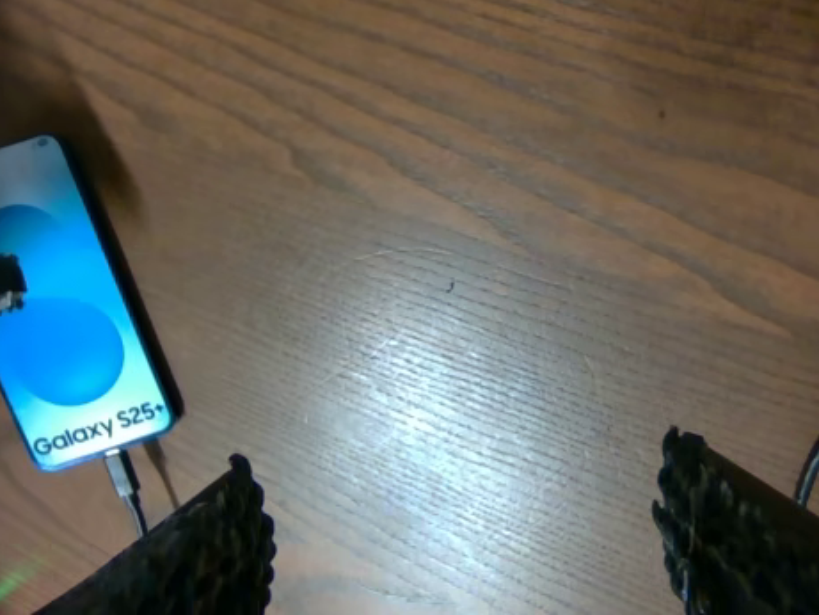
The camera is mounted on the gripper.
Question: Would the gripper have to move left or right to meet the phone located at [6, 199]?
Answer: Left

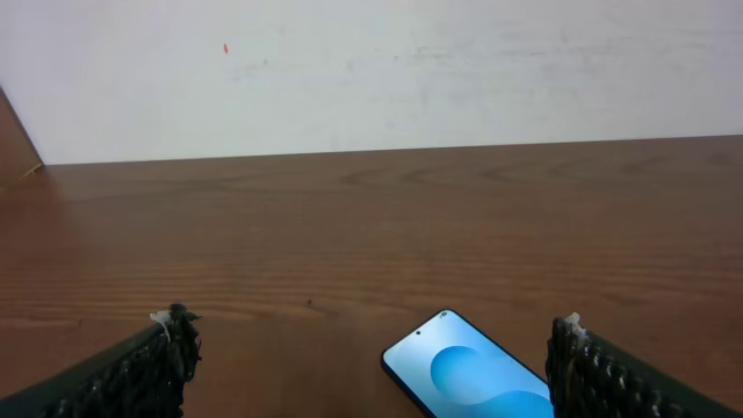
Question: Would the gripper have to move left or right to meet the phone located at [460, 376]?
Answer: Right

